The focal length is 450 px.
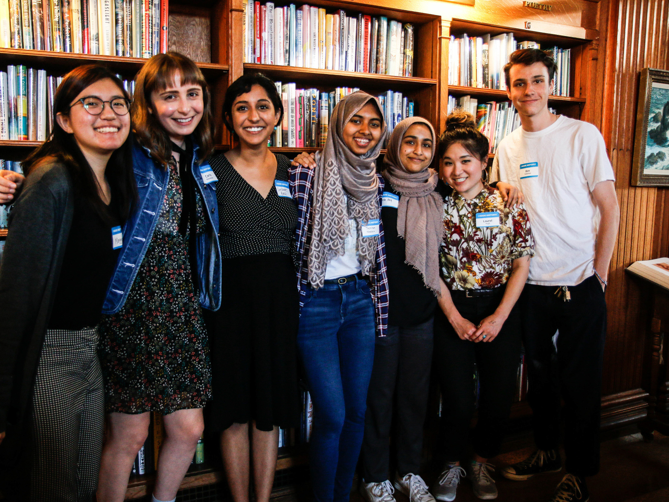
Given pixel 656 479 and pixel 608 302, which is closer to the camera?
pixel 656 479

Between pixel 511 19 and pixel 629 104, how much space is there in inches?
38.5

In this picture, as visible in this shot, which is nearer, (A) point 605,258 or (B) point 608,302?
(A) point 605,258

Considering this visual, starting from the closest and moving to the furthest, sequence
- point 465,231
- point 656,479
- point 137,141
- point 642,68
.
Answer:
point 137,141 → point 465,231 → point 656,479 → point 642,68

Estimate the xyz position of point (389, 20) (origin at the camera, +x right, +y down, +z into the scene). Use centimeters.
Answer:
(30, -128, 254)

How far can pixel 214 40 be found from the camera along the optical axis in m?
2.33

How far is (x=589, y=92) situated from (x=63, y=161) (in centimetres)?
293

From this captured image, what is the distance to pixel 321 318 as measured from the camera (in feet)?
6.09

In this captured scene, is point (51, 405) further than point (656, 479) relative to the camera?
No

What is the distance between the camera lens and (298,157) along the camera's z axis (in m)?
2.00

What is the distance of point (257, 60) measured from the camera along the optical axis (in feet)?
7.35

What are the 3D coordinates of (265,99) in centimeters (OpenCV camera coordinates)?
(-27, -60, 179)

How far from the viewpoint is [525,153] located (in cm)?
237

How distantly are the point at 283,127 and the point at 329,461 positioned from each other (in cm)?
161

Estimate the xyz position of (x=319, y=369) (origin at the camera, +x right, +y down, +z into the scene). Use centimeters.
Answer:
(-6, 48, 184)

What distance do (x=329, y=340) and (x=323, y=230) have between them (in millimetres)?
454

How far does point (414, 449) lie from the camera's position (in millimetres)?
2177

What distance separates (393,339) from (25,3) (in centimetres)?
213

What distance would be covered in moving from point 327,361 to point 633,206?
2.39 m

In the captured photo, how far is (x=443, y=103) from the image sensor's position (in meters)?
2.53

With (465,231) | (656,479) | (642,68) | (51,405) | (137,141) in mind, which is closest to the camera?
(51,405)

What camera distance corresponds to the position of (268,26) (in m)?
2.25

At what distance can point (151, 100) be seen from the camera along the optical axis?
5.34ft
